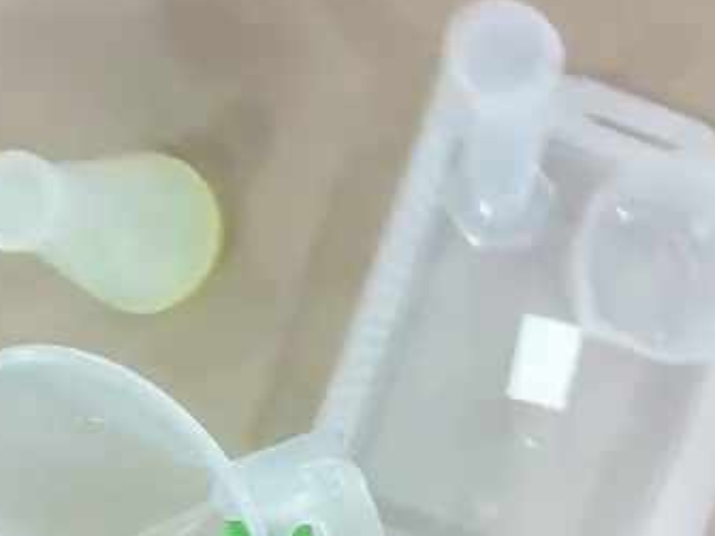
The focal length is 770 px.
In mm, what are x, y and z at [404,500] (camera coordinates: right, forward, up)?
(31, 460, -141)

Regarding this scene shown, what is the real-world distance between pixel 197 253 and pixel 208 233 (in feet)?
0.049

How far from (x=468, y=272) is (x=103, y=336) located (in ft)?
0.805

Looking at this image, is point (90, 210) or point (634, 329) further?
point (634, 329)

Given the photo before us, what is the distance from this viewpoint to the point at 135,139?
0.509 metres

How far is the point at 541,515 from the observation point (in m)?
0.446

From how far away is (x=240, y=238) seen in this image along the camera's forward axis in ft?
1.614

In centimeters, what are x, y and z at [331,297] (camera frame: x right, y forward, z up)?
(-1.6, 47.9, -1.8)

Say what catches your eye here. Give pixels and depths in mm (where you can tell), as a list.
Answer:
- flask (103, 227): 375 mm
- beaker (658, 270)
- funnel (73, 517)

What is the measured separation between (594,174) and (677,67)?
0.305ft

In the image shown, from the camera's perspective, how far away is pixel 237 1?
1.657 ft

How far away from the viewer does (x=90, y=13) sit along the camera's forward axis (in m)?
0.523

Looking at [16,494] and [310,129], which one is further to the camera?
[310,129]

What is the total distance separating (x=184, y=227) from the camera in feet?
1.473

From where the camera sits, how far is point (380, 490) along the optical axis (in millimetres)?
463

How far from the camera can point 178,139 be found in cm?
50.4

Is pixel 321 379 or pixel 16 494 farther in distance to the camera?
pixel 321 379

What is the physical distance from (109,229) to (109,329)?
14.2cm
